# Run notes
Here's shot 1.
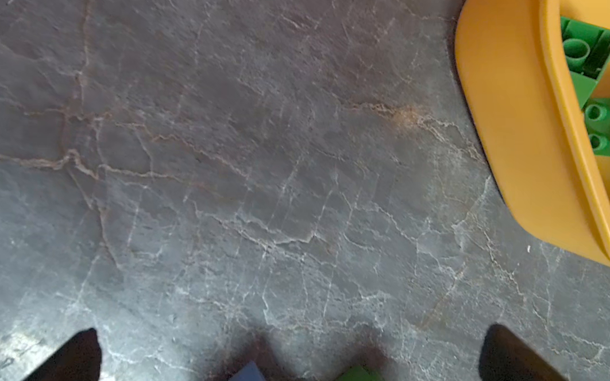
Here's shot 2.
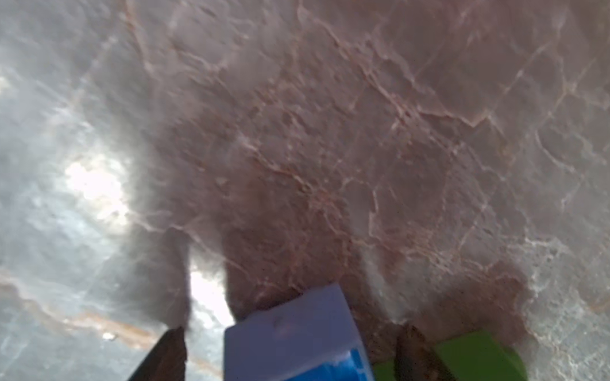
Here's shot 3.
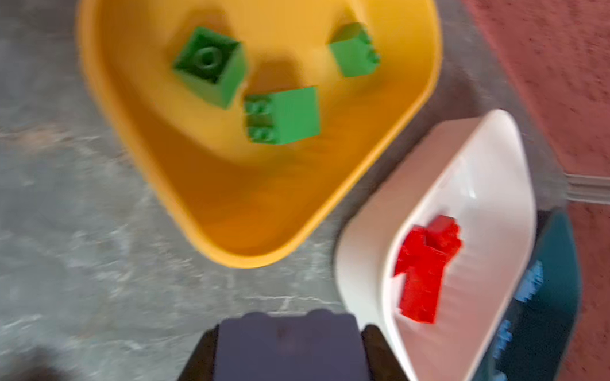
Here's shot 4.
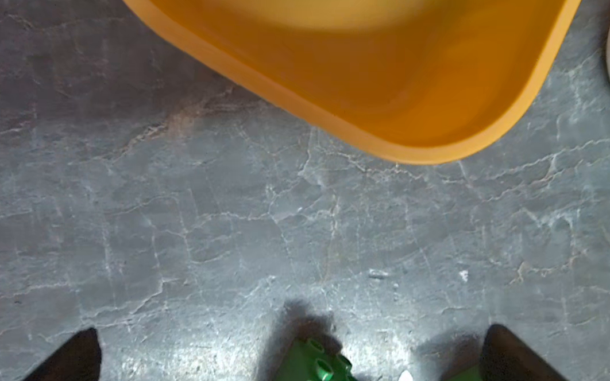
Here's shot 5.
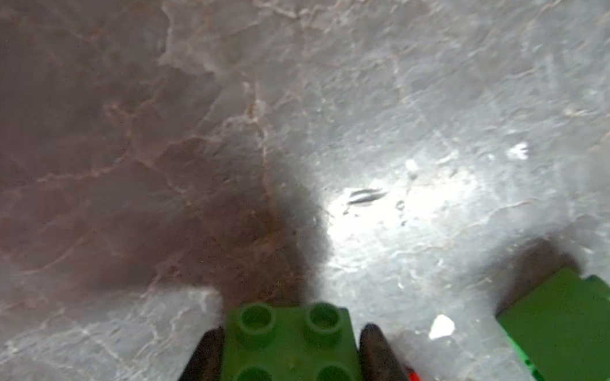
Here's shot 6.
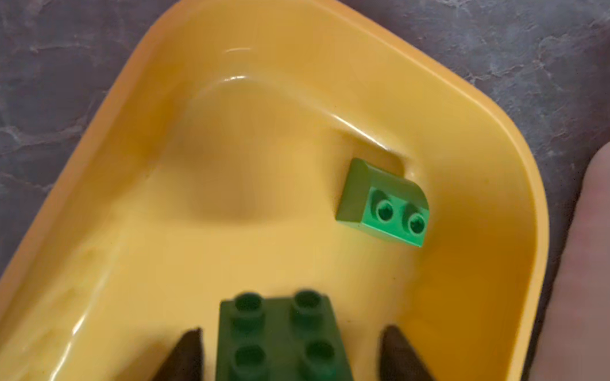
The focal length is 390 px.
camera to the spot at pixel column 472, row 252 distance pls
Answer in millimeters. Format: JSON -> {"result_mm": 179}
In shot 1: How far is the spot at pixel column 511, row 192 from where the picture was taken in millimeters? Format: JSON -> {"result_mm": 203}
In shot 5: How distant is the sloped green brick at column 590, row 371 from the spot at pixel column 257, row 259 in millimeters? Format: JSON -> {"result_mm": 95}
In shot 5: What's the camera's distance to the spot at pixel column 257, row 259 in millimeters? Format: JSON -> {"result_mm": 114}
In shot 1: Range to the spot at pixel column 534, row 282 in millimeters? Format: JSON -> {"result_mm": 241}
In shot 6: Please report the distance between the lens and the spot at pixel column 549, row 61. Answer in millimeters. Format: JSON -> {"result_mm": 244}
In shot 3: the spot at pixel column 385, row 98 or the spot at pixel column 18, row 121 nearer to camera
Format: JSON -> {"result": "spot at pixel column 18, row 121"}
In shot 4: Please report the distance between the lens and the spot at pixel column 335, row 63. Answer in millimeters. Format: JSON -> {"result_mm": 182}
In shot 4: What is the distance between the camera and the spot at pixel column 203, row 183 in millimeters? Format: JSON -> {"result_mm": 184}
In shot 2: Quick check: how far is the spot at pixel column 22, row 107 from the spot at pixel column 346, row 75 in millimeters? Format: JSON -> {"result_mm": 71}
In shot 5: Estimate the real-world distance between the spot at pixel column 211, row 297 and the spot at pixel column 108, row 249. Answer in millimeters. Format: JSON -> {"result_mm": 31}
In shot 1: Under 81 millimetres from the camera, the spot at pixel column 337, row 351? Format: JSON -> {"result": false}
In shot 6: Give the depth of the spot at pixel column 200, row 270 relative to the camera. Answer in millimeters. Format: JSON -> {"result_mm": 179}
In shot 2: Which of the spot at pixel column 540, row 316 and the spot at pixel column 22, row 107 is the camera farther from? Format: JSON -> {"result": "spot at pixel column 540, row 316"}
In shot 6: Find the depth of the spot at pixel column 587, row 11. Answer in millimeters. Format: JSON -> {"result_mm": 254}
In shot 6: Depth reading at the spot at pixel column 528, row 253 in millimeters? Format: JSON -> {"result_mm": 157}
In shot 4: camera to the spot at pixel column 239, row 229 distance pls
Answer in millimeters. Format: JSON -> {"result_mm": 191}
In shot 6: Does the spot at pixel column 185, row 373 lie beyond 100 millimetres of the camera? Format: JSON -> {"result": false}
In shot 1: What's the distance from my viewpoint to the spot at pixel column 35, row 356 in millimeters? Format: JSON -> {"result_mm": 151}
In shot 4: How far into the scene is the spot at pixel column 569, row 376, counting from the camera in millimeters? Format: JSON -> {"result_mm": 240}
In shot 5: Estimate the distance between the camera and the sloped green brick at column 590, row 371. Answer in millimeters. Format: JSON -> {"result_mm": 116}
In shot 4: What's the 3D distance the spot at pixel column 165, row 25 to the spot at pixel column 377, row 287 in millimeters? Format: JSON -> {"result_mm": 156}
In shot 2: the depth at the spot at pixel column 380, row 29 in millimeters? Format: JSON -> {"result_mm": 86}
